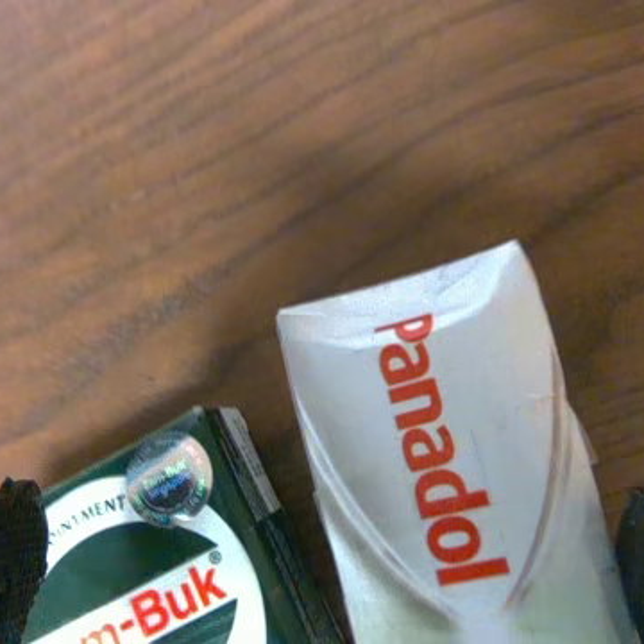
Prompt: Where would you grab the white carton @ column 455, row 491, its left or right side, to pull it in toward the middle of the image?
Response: Left.

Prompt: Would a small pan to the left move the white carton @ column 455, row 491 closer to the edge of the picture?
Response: Yes.

